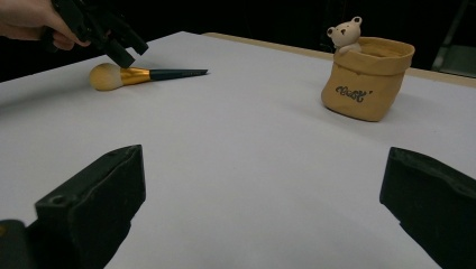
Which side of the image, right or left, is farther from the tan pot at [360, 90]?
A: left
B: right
A
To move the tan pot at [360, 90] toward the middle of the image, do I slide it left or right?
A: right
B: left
B
